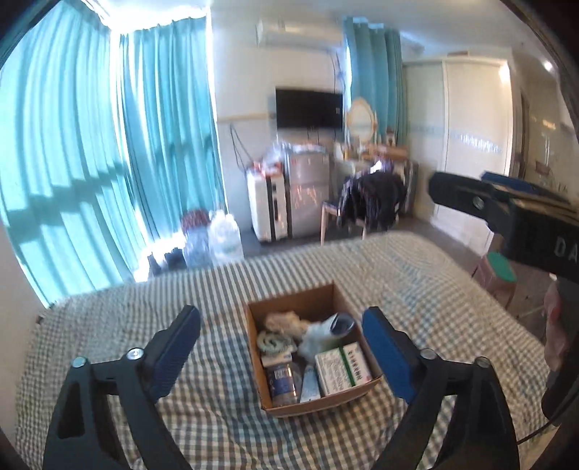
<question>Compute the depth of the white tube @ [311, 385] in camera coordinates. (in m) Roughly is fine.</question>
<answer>The depth is 0.31 m.</answer>
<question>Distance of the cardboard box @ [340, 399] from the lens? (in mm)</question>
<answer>278 mm or so.</answer>
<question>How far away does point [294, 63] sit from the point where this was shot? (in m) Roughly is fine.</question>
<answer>1.64 m, roughly.</answer>
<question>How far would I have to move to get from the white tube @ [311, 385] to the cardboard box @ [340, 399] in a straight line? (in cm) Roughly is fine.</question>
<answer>The distance is about 6 cm.</answer>
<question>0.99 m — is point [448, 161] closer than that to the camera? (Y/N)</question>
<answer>N.</answer>
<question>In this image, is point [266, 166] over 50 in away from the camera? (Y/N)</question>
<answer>Y.</answer>
